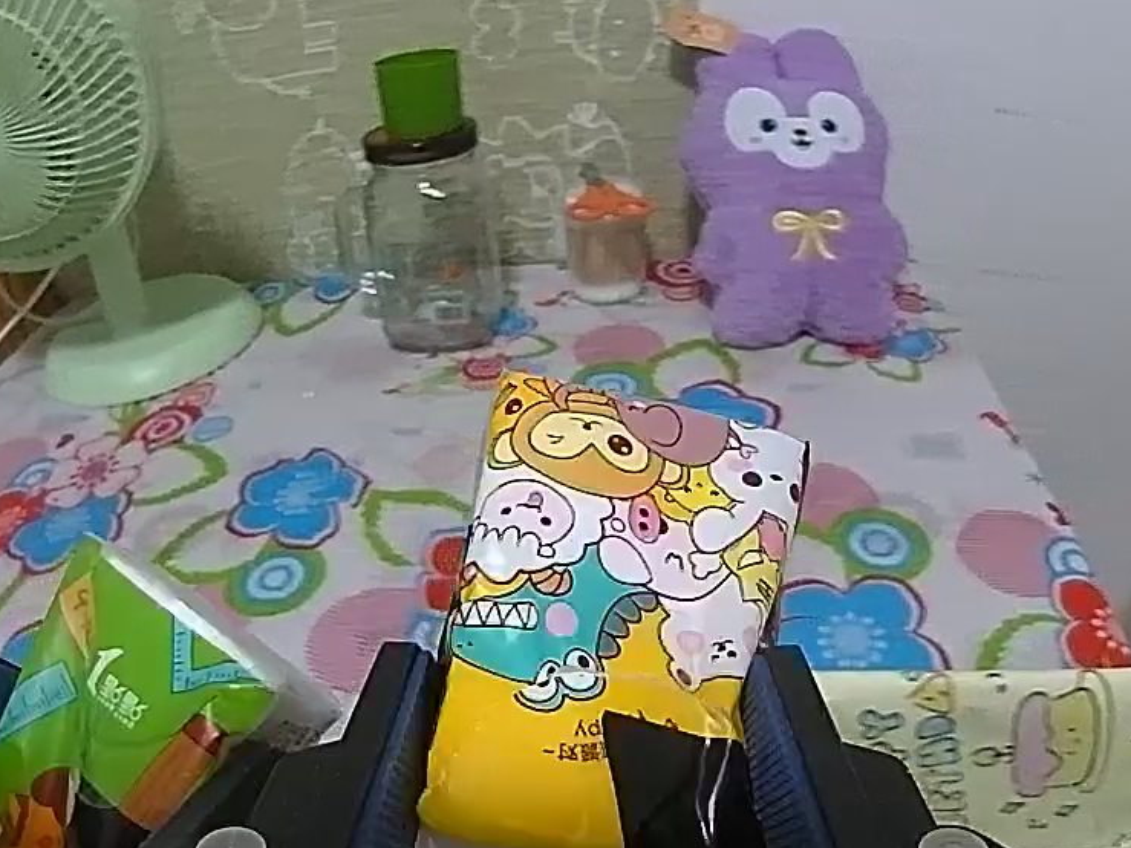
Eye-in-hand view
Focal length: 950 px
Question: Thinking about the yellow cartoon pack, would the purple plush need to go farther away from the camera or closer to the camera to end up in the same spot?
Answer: Closer

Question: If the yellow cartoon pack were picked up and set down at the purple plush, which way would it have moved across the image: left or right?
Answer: Right

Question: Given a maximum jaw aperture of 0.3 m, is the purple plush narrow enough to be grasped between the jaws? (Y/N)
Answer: Y

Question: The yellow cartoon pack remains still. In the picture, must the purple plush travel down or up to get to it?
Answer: Down

